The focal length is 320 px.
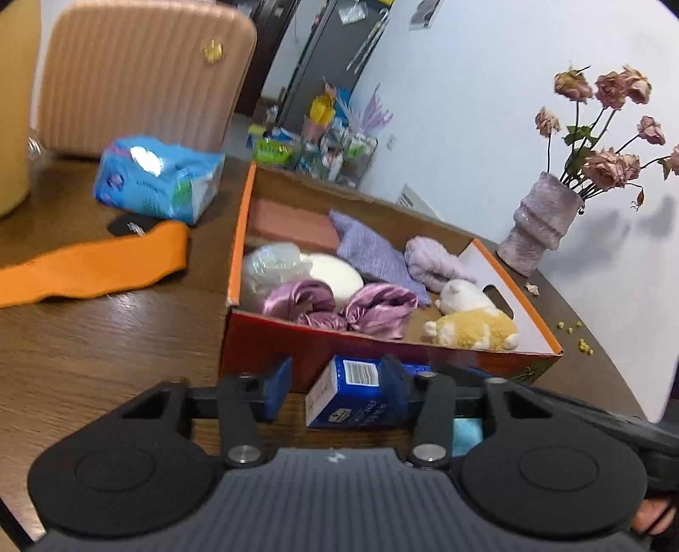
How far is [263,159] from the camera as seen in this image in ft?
8.463

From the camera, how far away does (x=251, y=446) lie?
62 mm

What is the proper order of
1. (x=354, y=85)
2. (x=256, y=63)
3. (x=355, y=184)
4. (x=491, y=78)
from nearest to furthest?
(x=491, y=78) → (x=355, y=184) → (x=354, y=85) → (x=256, y=63)

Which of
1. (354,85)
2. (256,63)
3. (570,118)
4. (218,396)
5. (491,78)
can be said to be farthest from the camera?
(256,63)

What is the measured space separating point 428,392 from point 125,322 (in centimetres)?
20.8

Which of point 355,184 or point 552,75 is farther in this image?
point 355,184

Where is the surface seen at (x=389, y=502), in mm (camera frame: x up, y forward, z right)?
(-38, 45, 9)

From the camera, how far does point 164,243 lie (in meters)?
0.252

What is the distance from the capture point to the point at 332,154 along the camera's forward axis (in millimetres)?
2051

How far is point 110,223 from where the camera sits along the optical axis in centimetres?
25.5

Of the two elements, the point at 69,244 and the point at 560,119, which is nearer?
the point at 69,244

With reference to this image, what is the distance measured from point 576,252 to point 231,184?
0.875 metres

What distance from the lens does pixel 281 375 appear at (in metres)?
0.114

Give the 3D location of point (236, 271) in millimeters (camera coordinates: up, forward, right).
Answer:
(7, 174, -58)

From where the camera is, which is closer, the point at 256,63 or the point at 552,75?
the point at 552,75

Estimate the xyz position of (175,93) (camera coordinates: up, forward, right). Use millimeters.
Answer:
(237, 304, -203)

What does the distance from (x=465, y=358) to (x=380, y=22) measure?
3.154 m

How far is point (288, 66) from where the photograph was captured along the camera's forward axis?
12.262 feet

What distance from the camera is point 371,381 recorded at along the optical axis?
0.175 meters

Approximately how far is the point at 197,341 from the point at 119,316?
0.064 m

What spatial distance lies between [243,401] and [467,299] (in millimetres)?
304

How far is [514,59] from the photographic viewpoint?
36.79 inches

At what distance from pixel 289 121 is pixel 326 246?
2877 millimetres
